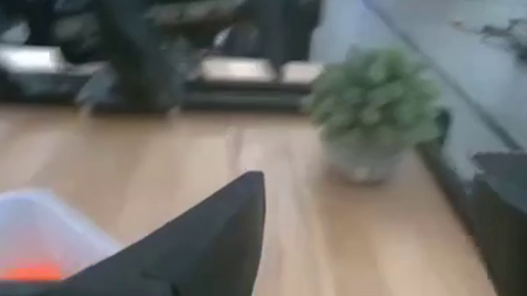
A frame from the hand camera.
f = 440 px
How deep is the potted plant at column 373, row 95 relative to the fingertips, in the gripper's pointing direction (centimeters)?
Estimated 33.0 cm.

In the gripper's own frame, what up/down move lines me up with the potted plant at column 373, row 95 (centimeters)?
The up/down move of the end effector in its own frame that lines it up with the potted plant at column 373, row 95 is 6.9 cm down.

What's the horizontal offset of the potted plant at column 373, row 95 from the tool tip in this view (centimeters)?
4.0 cm right to line up with the potted plant at column 373, row 95.

